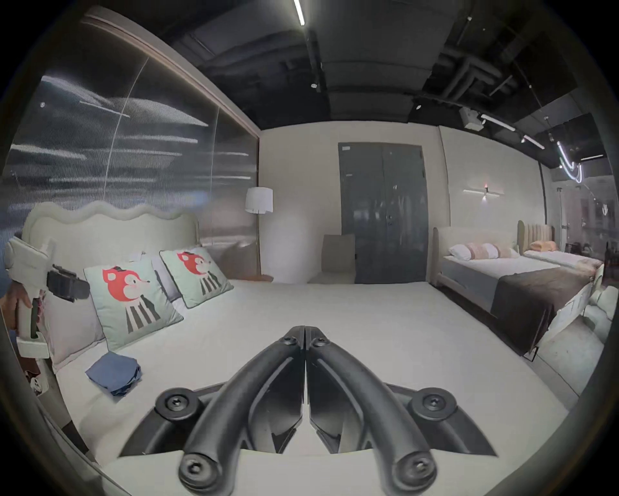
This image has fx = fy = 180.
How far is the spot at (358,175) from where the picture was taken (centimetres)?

266.8 centimetres

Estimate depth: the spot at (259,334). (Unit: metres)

0.674 metres

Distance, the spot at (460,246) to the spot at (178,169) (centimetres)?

356.6 centimetres

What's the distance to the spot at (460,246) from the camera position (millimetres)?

2094 millimetres

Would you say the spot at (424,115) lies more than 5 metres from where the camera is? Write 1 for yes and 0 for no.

0

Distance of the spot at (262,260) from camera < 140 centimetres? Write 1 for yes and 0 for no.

0

